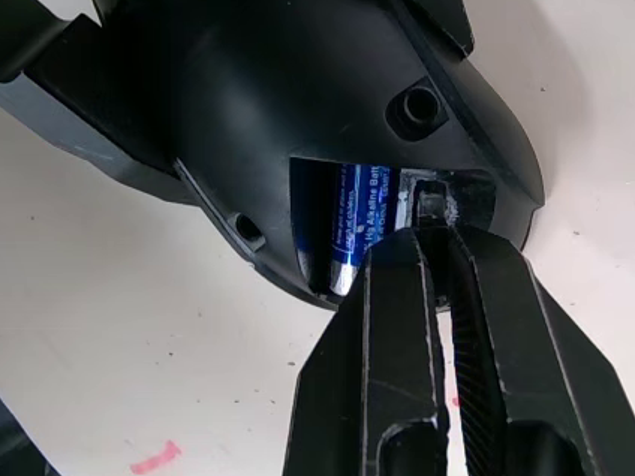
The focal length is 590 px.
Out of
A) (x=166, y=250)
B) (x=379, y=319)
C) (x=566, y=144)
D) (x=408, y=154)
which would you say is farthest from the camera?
(x=166, y=250)

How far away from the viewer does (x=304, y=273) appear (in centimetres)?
11.6

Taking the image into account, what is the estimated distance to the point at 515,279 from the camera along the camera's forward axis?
0.259 feet

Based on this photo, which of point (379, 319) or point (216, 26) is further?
point (216, 26)

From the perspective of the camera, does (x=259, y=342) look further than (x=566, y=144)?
Yes

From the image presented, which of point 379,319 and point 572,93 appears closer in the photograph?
point 379,319

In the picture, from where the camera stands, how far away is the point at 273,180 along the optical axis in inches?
4.18

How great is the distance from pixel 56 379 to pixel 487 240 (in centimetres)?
15.7

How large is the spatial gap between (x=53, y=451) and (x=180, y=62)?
15.8cm

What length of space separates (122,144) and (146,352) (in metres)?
0.084

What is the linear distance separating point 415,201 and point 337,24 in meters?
0.035

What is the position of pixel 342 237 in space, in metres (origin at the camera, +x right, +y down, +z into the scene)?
(0.005, 0.000, 0.116)

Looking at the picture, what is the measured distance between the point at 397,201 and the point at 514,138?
25 mm

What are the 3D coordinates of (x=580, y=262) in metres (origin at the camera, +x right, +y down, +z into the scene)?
(0.059, 0.006, 0.125)

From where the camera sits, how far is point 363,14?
93 mm

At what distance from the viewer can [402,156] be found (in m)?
0.096

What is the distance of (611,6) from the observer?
104 mm

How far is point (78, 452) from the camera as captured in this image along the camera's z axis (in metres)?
0.205

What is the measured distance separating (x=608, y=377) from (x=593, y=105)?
6.9 cm

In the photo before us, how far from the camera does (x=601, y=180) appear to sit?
0.117 m

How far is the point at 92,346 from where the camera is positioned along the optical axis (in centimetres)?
18.4

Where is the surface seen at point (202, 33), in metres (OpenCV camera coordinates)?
(-0.021, -0.037, 0.104)

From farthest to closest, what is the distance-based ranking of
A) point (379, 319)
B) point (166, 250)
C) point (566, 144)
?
point (166, 250) → point (566, 144) → point (379, 319)
